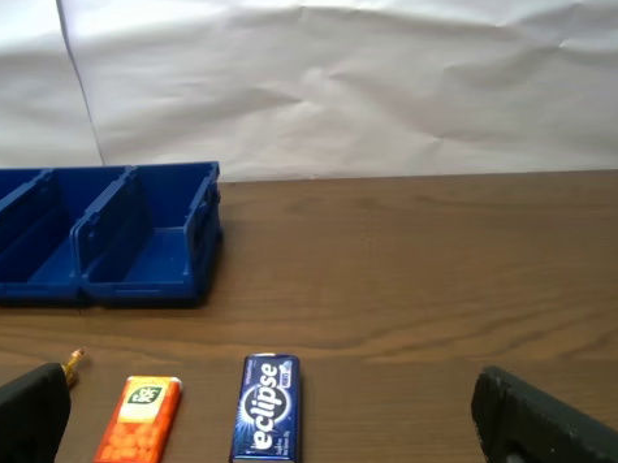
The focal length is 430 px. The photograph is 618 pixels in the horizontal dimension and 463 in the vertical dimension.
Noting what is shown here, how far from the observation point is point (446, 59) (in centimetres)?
52.9

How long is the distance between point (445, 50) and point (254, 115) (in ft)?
0.806

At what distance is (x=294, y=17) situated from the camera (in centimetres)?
50.1

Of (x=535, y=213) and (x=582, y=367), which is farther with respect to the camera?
(x=535, y=213)

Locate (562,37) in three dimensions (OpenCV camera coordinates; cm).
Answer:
(29.4, -22.7, 52.1)

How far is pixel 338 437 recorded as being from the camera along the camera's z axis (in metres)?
0.268

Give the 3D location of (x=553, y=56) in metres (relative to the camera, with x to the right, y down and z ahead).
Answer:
(0.290, -0.208, 0.531)

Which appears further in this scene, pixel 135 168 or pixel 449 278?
pixel 135 168

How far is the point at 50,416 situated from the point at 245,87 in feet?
1.669

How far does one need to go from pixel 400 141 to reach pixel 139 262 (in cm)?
36.6

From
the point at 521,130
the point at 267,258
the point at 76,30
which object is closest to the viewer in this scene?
the point at 267,258

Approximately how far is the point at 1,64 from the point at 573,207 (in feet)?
2.412

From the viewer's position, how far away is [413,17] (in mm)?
504

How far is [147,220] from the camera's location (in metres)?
0.476

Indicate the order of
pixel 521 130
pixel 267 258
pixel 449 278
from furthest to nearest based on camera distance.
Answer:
pixel 521 130, pixel 267 258, pixel 449 278

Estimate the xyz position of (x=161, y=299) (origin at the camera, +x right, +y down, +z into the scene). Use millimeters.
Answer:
(-133, 62, 375)

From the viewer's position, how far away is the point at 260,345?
0.337 metres

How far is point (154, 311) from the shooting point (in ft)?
1.221

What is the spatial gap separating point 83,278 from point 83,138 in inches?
12.22

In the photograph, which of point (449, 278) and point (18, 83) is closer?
point (449, 278)

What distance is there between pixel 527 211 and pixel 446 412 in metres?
0.327

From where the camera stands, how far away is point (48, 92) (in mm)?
539

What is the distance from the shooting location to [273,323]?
0.359 m
